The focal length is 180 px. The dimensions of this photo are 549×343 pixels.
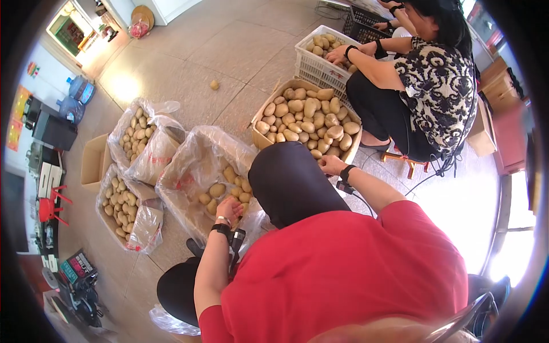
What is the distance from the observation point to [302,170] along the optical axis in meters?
0.358

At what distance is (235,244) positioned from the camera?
471 mm

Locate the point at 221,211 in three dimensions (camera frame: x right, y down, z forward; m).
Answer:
(-0.161, 0.123, 0.531)

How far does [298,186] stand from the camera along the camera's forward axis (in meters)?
0.354

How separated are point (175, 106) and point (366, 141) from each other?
102.2 centimetres

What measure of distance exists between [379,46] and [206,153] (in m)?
0.992

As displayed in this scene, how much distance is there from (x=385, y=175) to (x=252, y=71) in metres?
1.009

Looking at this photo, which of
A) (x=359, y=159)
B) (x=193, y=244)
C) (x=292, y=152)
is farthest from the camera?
(x=359, y=159)

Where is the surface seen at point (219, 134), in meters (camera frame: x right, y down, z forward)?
(-0.214, -0.149, 0.670)

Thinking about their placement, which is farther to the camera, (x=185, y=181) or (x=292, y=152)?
(x=185, y=181)

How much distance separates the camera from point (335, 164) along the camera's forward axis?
0.568 m

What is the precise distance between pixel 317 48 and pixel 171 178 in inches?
36.87

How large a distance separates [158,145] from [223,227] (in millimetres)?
546

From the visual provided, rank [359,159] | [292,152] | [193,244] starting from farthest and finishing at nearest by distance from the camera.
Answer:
[359,159]
[193,244]
[292,152]

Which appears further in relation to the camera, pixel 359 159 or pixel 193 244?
pixel 359 159

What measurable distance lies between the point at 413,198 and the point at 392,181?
208 millimetres

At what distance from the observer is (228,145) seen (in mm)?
643

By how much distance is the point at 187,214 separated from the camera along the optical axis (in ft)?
2.054

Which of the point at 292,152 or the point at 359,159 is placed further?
the point at 359,159

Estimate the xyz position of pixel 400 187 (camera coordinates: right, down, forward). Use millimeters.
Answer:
(742, 87, 813)

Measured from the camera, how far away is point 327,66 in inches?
27.18

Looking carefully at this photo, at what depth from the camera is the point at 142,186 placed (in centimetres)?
71.0

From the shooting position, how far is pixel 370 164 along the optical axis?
2.750ft
